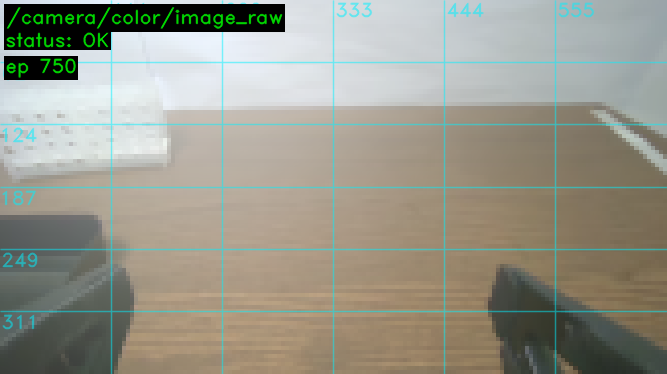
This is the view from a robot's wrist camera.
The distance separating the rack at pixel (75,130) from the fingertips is 434 mm.
